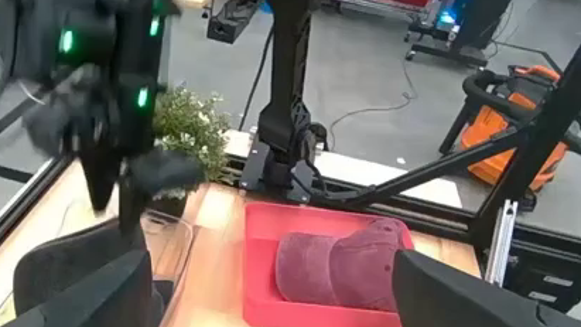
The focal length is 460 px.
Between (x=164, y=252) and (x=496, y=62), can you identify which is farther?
(x=496, y=62)

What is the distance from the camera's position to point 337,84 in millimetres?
3524

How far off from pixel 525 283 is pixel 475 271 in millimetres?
133

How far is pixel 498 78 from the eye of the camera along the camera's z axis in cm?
281.7

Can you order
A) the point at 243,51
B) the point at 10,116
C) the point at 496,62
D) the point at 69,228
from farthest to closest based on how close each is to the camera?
the point at 496,62 → the point at 243,51 → the point at 10,116 → the point at 69,228

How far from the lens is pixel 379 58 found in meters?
4.124

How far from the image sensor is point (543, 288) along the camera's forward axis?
2.854 ft

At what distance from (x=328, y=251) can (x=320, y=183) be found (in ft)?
0.681

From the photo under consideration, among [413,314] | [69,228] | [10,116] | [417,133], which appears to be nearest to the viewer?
[413,314]

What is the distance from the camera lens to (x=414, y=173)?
794mm

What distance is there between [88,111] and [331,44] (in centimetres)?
397.9

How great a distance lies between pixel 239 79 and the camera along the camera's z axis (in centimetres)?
317.8

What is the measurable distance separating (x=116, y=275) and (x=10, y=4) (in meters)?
0.305

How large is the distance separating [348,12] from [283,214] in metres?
4.631

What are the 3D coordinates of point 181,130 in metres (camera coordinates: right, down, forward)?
(-0.147, -0.043, 0.604)

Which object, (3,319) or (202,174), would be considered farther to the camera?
(3,319)

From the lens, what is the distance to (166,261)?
2.154ft

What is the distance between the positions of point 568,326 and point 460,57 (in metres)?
4.656

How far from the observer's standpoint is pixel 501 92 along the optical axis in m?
2.740

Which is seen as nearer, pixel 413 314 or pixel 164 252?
pixel 413 314

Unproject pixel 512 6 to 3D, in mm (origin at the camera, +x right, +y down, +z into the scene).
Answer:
(2044, -1454, 4635)

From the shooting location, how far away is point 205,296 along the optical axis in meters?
0.623

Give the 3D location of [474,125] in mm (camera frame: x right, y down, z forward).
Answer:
(1034, -211, 2772)
